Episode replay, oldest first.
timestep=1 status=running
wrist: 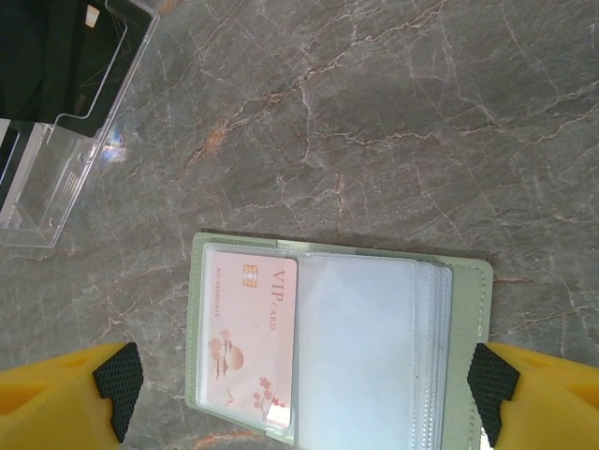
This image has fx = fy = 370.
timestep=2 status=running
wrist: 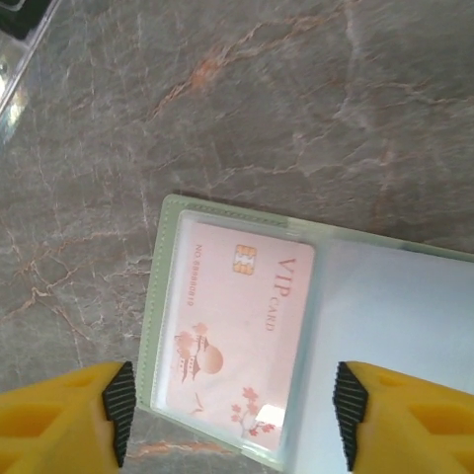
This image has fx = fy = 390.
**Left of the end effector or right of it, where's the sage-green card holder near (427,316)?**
Right.

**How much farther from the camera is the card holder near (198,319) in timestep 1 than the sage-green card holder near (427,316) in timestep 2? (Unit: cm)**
7.9 centimetres.

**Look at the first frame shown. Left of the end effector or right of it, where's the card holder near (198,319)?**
Left.

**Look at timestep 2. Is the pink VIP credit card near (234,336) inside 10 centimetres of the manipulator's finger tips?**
Yes.

